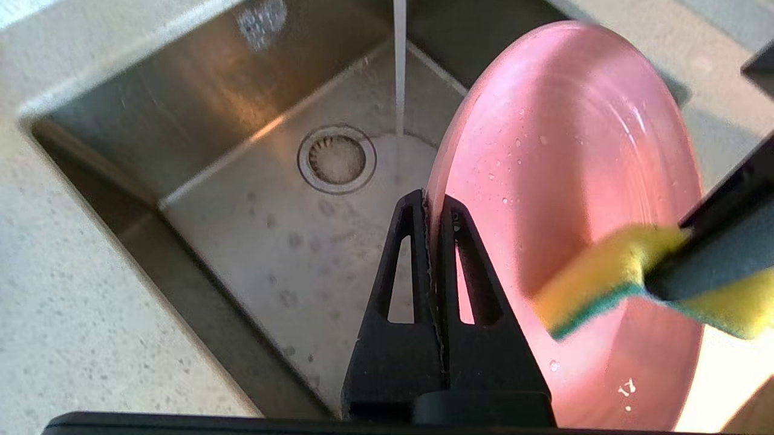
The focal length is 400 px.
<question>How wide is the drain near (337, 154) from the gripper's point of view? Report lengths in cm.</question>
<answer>11.8 cm.</answer>
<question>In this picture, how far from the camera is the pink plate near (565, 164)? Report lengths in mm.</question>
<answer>191 mm.</answer>
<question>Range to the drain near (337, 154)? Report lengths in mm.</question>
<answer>612 mm.</answer>
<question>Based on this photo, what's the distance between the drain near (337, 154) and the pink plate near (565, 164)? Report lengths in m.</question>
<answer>0.458 m.</answer>
